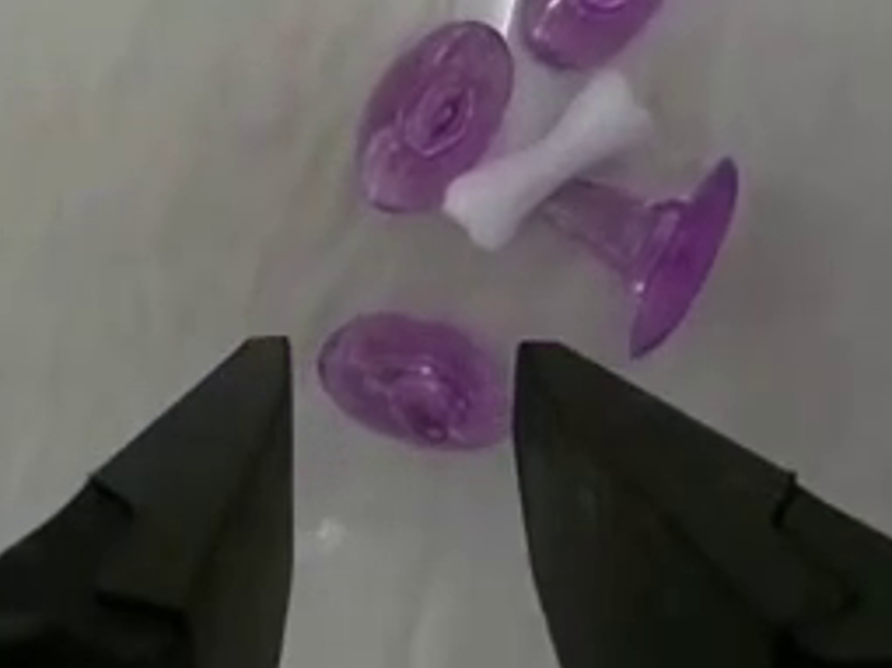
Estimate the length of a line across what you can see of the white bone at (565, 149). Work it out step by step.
Physical size: about 2.4 cm
Edge pixels: (463, 227), (636, 96)
Apparent size = sqrt((636 - 463)^2 + (227 - 96)^2) = 217 px
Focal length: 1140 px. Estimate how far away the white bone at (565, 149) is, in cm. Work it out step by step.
Distance from the camera = focal length * physical size / apparent size = 1140 * 2.4 / 217 = 12.6 cm
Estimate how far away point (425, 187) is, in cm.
13.2
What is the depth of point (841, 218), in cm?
13.3
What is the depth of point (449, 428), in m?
0.135
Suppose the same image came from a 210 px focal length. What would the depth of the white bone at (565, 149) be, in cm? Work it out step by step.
Distance from the camera = focal length * physical size / apparent size = 210 * 2.4 / 217 = 2.3 cm
